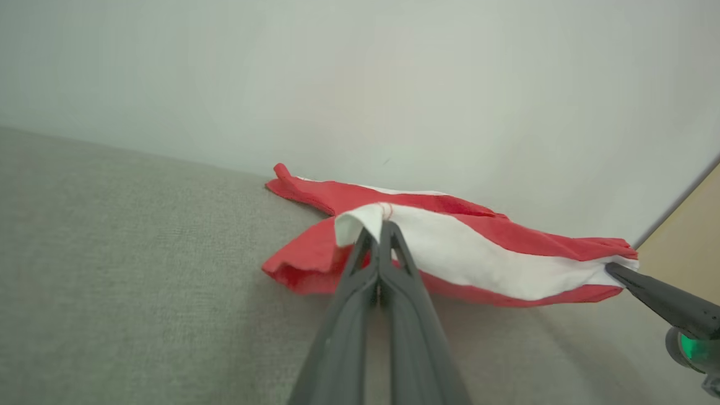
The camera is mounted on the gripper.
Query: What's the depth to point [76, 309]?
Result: 5.4 inches
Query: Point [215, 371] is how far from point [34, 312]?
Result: 3.2 inches
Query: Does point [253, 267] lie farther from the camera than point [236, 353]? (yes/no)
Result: yes
